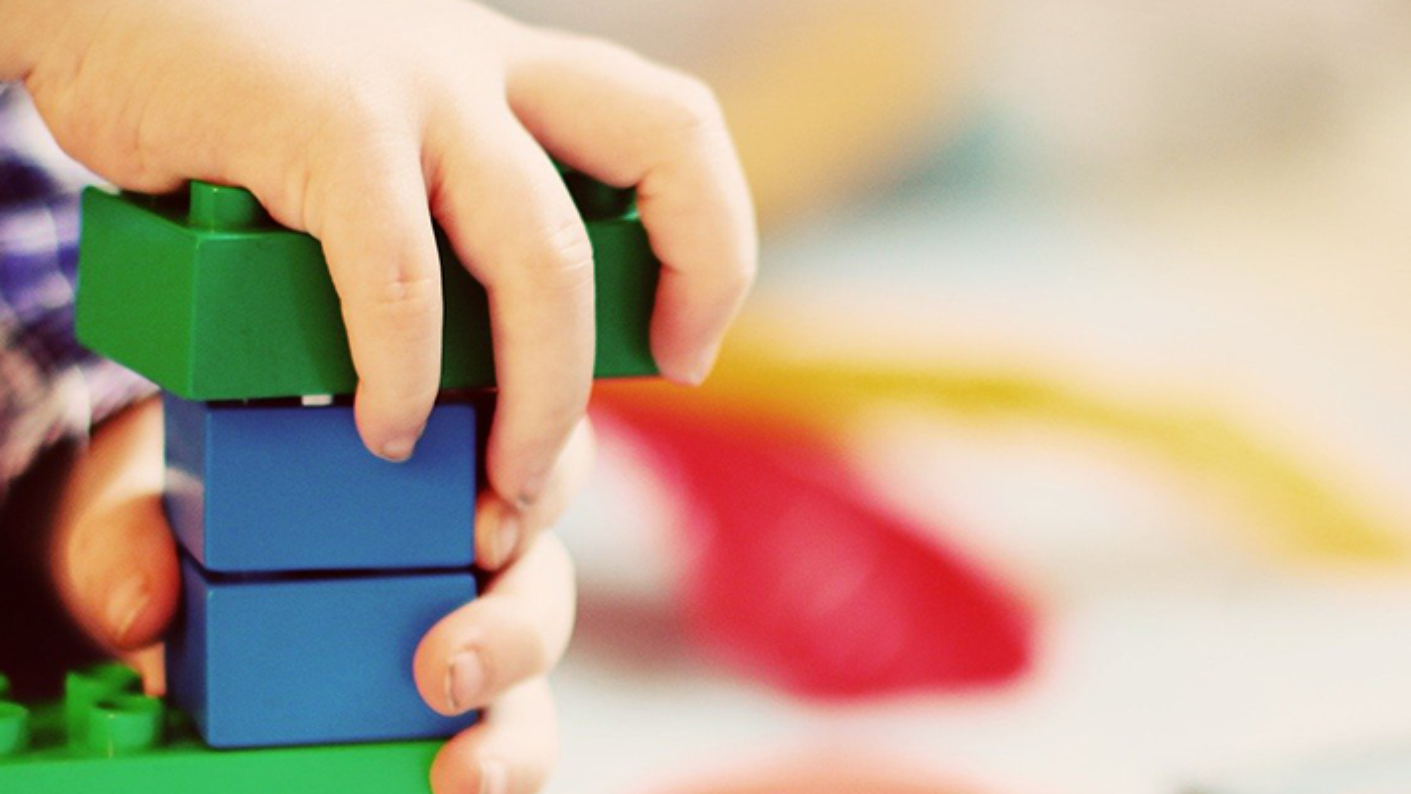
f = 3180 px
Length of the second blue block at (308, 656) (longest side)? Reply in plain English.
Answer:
About 3.5 cm.
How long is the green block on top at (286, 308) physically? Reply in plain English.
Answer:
close to 6.2 cm
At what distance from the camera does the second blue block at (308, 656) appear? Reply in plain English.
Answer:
About 35.5 cm from the camera.
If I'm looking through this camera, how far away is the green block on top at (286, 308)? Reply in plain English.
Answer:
Roughly 33.8 cm.
